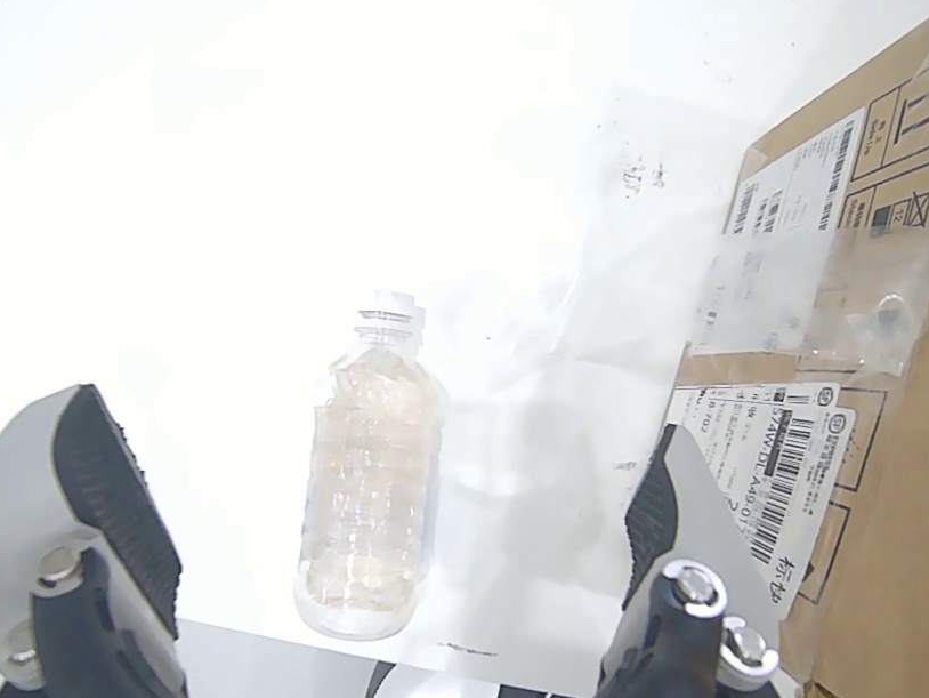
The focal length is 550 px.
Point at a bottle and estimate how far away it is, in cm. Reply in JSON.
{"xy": [377, 428], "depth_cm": 25.0}
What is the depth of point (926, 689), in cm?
12.7
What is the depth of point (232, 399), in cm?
33.4
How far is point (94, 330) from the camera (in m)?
0.337
